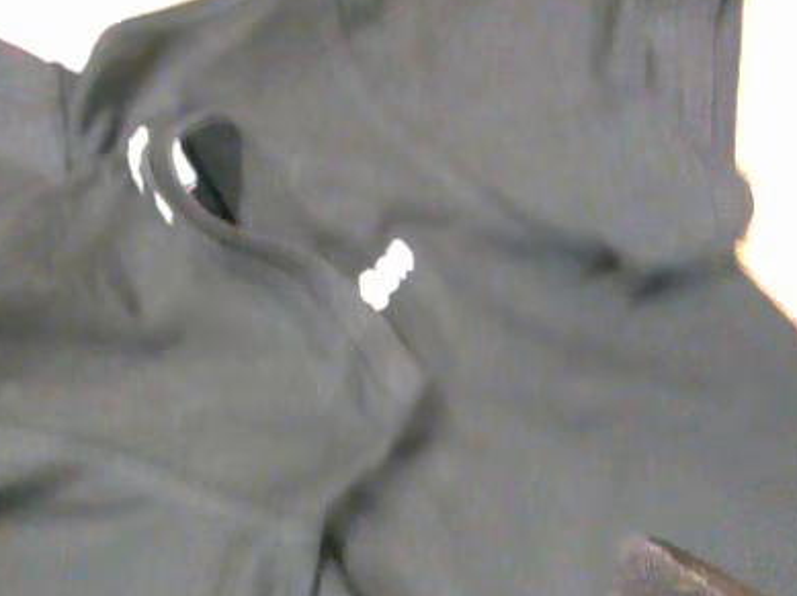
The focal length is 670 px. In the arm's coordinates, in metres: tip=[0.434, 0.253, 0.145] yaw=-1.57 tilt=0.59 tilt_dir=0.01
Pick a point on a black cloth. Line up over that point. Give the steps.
Black cloth: at (298, 490)
Spot straight below the gripper: (313, 484)
Gap right in the image ≈ -0.006 m
Gap up in the image ≈ -0.002 m
Image right, in the arm's axes = (cos(yaw), sin(yaw)) = (cos(-1.57), sin(-1.57)) = (0.001, -1.000)
Image up, in the arm's axes = (-sin(yaw), cos(yaw)) = (1.000, 0.001)
Move = gap right × image right + gap up × image up = -0.006 × (0.001, -1.000) + (-0.002) × (1.000, 0.001) = (-0.002, 0.006) m
Goal = tip + move = (0.434, 0.253) + (-0.002, 0.006) = (0.432, 0.259) m
Distance to move = √((-0.002)² + 0.006²) = 0.006 m
Lined up before the move (within 0.02 m)? 0.006 < 0.02, so yes
